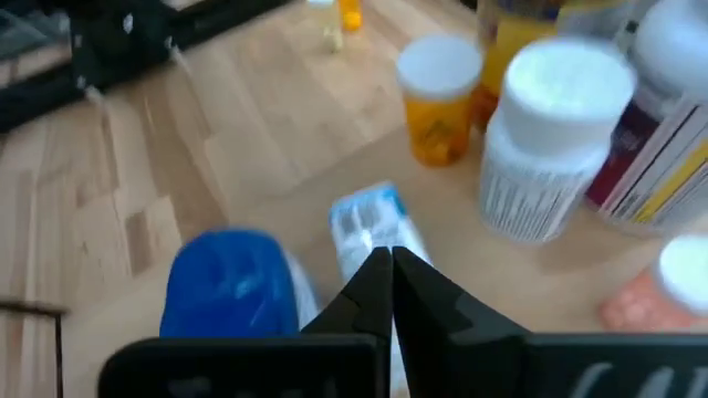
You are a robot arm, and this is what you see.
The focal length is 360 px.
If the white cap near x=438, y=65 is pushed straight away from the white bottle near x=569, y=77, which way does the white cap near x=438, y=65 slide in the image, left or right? left
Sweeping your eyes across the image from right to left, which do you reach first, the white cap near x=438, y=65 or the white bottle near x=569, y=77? the white bottle
